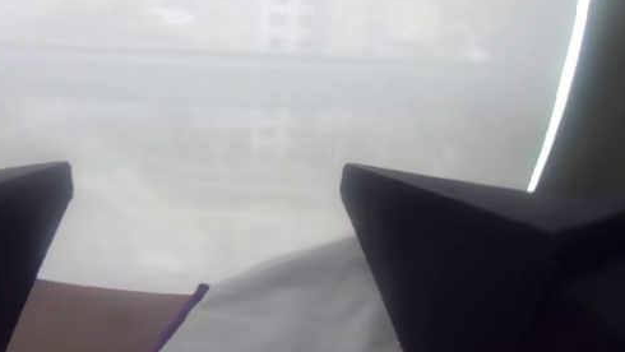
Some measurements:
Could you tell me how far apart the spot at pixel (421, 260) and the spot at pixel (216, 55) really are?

Around 0.497m

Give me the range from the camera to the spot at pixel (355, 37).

Around 0.533m

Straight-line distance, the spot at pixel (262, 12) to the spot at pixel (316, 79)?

Around 0.113m

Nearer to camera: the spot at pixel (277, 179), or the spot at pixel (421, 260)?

The spot at pixel (421, 260)

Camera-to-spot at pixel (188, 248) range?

Around 0.637m

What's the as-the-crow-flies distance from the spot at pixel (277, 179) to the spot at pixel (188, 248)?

Around 0.170m

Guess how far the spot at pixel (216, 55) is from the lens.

Around 0.528m

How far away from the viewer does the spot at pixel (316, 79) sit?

Around 0.559m

